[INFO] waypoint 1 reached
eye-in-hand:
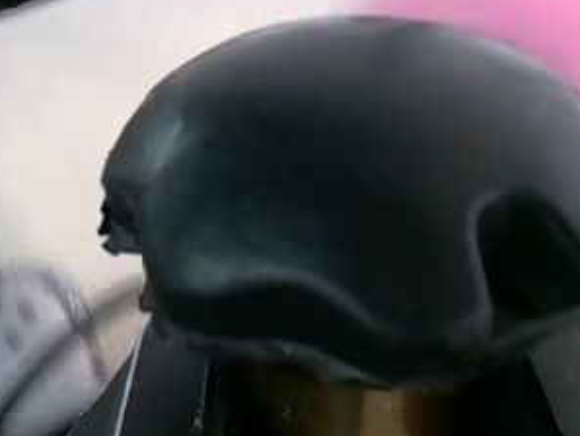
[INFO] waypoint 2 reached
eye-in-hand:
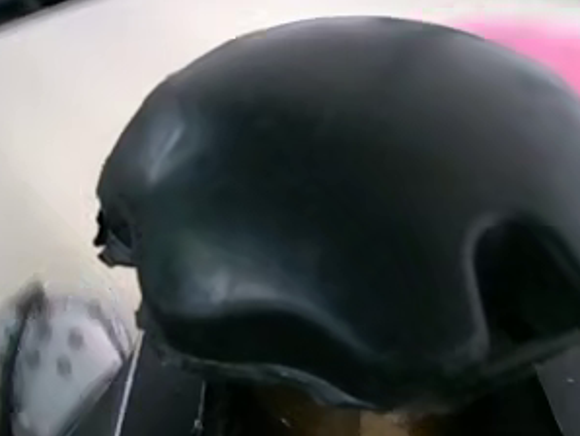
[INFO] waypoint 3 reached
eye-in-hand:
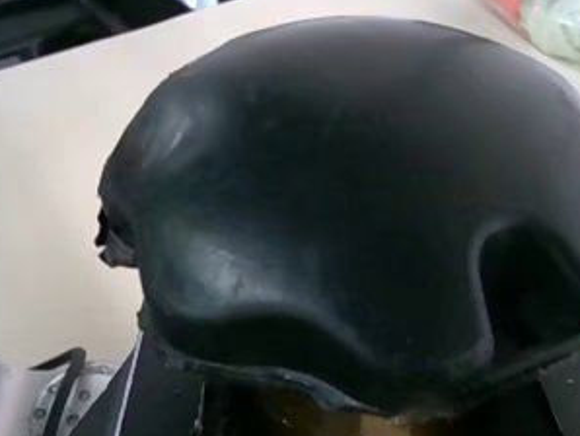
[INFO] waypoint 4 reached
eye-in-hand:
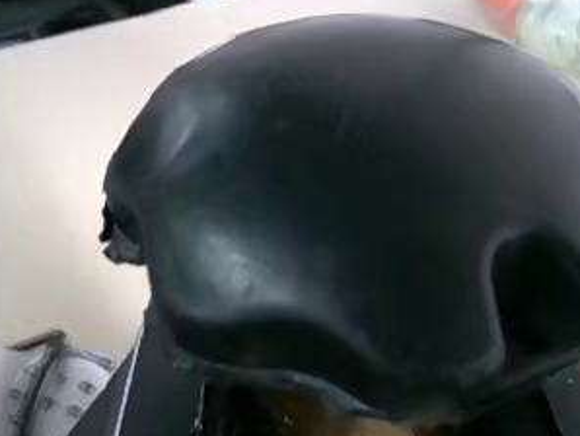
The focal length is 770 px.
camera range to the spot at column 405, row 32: 68 millimetres.
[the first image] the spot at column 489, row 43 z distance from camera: 72 millimetres.
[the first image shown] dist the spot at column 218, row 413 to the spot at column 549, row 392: 30 millimetres.
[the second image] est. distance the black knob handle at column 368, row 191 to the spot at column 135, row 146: 21 millimetres.
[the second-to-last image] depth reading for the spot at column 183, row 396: 70 millimetres.
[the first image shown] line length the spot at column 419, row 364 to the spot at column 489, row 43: 33 millimetres.
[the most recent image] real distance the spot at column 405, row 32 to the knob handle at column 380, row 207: 19 millimetres.
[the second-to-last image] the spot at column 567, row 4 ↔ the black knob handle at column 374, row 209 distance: 690 millimetres.
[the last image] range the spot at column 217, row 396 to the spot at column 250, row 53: 32 millimetres.
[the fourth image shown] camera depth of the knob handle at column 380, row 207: 57 millimetres.
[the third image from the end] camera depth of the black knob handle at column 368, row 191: 58 millimetres.
